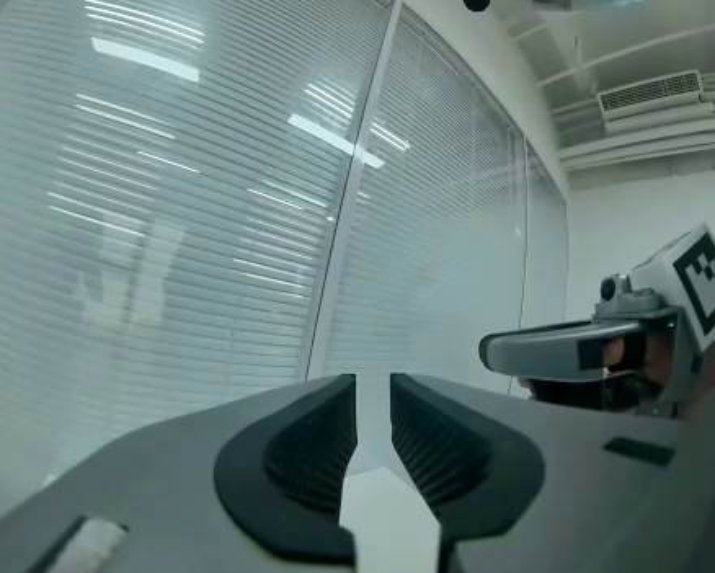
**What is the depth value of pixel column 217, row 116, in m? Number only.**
0.395

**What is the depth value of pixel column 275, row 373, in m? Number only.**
0.514

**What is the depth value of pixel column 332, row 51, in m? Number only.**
0.507

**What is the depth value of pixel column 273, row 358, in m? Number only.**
0.511

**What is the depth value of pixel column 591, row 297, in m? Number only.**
1.581

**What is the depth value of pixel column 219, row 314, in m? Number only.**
0.446

